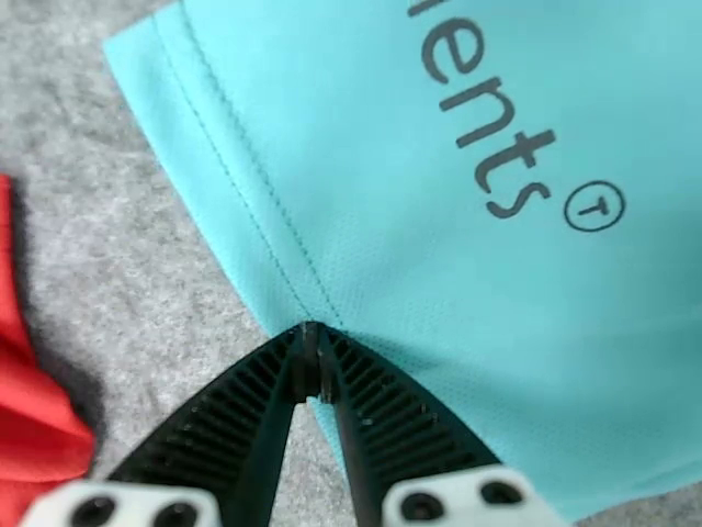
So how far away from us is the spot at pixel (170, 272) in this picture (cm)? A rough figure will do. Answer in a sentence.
From where the picture was taken, the spot at pixel (170, 272) is about 12 centimeters away.
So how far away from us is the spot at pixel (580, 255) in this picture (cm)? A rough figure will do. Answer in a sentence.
From where the picture was taken, the spot at pixel (580, 255) is about 11 centimeters away.
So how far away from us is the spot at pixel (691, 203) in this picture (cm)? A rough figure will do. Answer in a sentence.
From where the picture was taken, the spot at pixel (691, 203) is about 11 centimeters away.
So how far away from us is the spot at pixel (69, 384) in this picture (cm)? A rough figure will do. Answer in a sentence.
From where the picture was taken, the spot at pixel (69, 384) is about 13 centimeters away.
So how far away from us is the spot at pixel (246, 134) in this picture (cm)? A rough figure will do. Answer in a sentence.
From where the picture was taken, the spot at pixel (246, 134) is about 11 centimeters away.
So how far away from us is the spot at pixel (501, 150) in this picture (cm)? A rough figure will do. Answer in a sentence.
From where the picture was taken, the spot at pixel (501, 150) is about 11 centimeters away.
